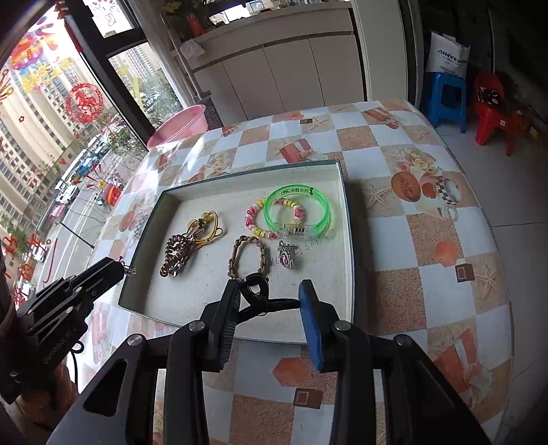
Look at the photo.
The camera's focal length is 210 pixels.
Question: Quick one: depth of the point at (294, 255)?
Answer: 22.9 cm, roughly.

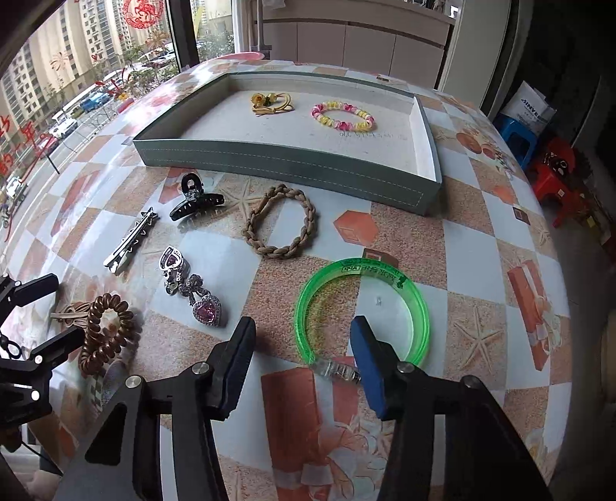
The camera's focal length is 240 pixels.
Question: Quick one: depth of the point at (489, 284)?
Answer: 14.2 cm, roughly.

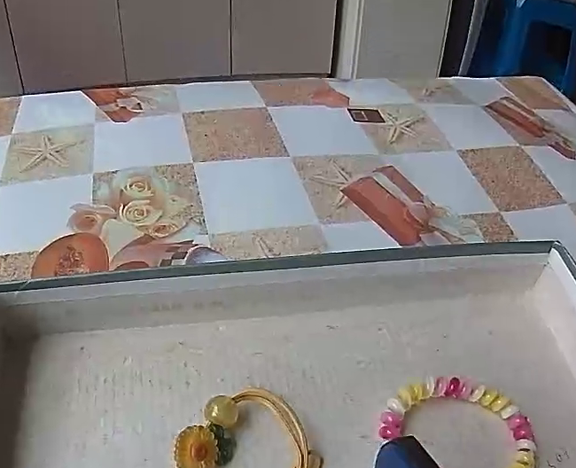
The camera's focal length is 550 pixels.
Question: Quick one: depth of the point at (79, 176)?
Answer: 32.5 cm, roughly.

